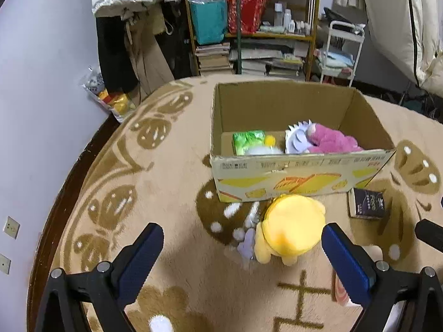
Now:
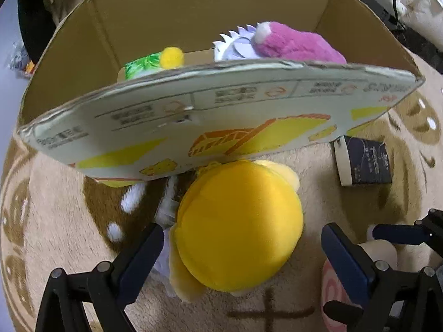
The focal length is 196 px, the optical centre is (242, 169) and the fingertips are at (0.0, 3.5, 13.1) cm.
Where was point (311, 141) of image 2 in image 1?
[334, 190]
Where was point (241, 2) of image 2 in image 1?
[300, 105]
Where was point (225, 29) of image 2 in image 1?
[291, 122]
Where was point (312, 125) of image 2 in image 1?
[332, 179]
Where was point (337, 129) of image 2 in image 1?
[348, 183]
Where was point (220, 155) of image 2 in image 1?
[287, 191]
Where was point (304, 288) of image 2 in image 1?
[324, 274]
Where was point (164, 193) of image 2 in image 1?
[250, 210]
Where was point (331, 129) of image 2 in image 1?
[344, 182]
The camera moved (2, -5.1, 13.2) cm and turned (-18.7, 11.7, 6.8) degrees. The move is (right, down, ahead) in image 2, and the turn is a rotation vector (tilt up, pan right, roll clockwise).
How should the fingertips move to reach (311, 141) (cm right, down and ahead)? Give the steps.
In image 1: (334, 190)
Lens distortion: too large to triangulate
Estimated depth ≈ 15.9 cm
Right of the camera ≈ 5.9 cm
Down from the camera ≈ -2.4 cm
From the fingertips = (right, down, depth) - fingertips = (5.9, -2.4, 15.9) - (0.0, 3.5, 13.1) = (5.9, -5.9, 2.8) cm
Between the fingers? no
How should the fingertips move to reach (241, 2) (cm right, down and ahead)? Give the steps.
In image 1: (300, 105)
Lens distortion: too large to triangulate
Estimated depth ≈ 13.7 cm
Right of the camera ≈ -0.1 cm
Down from the camera ≈ -16.1 cm
From the fingertips = (right, down, depth) - fingertips = (-0.1, -16.1, 13.7) - (0.0, 3.5, 13.1) = (-0.1, -19.6, 0.6) cm
Between the fingers? no
